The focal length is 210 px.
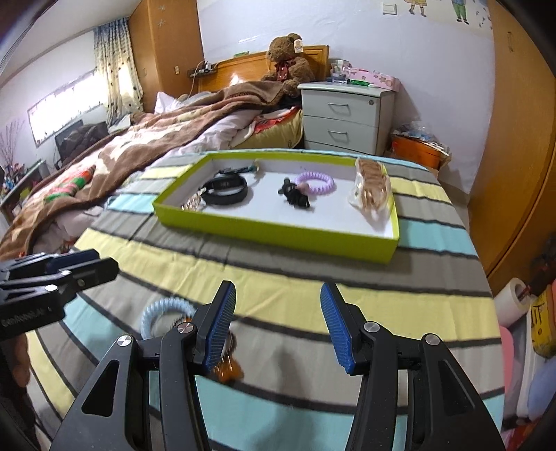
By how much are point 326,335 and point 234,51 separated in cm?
214.8

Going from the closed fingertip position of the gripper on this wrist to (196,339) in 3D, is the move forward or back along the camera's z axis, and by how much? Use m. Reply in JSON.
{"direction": "back", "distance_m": 0.059}

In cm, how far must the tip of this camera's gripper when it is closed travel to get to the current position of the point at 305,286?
5.1

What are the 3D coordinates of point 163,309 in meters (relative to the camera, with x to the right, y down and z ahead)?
(-0.100, 0.068, 0.161)

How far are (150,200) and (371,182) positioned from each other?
0.323 metres

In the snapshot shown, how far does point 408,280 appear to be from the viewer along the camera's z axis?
0.164 meters

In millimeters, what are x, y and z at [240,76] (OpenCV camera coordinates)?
(-305, -1338, 1445)

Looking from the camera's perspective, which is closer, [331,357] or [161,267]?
[331,357]

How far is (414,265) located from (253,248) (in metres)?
0.161

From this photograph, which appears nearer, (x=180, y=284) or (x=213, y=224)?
(x=180, y=284)

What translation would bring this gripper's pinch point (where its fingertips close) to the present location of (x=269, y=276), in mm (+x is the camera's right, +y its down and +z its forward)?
(-8, 2, 56)

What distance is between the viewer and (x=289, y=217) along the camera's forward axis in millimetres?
236

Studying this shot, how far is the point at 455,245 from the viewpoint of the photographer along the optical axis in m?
0.182

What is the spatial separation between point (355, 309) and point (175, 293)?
0.158 metres

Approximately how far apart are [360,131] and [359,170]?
78.1 centimetres

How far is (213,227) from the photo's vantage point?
0.220 m

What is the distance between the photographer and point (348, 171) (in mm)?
280

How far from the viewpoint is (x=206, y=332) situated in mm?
74

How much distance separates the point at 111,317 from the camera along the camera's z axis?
0.510 ft

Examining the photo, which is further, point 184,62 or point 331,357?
point 184,62

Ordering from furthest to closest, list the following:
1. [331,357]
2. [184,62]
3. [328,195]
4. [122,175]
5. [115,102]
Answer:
[115,102] > [184,62] > [122,175] > [328,195] > [331,357]

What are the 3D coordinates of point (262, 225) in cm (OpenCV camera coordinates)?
(-1.3, -0.7, 19.3)

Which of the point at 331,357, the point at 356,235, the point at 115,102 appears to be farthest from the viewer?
the point at 115,102

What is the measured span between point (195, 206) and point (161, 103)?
77.23 inches

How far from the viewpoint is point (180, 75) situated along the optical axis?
1551 mm

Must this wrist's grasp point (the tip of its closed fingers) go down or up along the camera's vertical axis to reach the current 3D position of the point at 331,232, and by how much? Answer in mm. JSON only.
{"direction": "up", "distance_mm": 37}

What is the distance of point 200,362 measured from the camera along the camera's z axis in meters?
0.062
